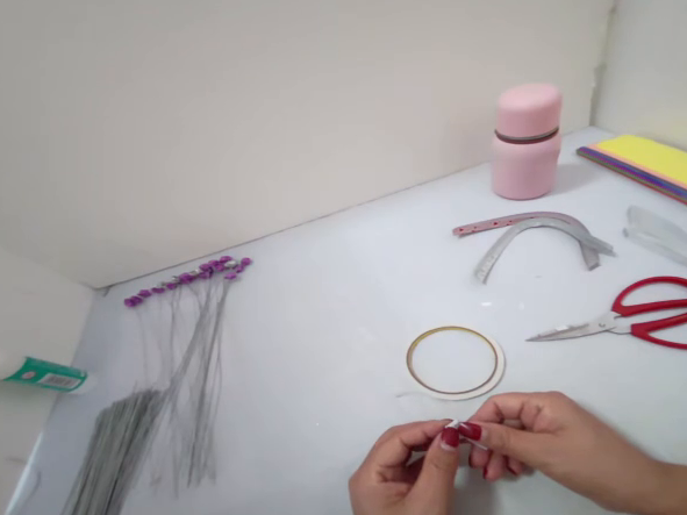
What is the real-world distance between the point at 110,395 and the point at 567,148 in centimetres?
70.9

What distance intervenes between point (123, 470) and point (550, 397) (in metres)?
0.370

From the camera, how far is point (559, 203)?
422mm

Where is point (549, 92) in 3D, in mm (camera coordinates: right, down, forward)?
(211, -223, 344)

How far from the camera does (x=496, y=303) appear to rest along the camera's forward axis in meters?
0.357

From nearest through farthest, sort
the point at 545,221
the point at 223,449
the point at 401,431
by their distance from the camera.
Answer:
the point at 401,431 → the point at 223,449 → the point at 545,221

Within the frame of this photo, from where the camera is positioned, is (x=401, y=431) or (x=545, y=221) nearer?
(x=401, y=431)

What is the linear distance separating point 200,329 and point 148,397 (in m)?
0.098

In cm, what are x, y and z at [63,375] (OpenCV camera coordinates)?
(-27.6, 15.7, 40.2)

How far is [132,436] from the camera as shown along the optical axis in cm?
36.8

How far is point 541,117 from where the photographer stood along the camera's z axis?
1.170ft

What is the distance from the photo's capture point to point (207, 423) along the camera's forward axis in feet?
1.162

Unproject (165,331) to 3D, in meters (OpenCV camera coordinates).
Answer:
(-0.206, 0.116, 0.459)

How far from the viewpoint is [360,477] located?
0.745 feet

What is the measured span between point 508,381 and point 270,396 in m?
0.219

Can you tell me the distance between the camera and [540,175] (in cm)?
41.9

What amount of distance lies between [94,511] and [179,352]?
0.570ft

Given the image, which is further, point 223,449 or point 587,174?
point 587,174

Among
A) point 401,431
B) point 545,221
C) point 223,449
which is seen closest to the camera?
point 401,431

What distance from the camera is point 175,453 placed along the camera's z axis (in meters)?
0.341

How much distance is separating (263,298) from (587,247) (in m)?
0.377

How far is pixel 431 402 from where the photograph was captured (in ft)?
0.996
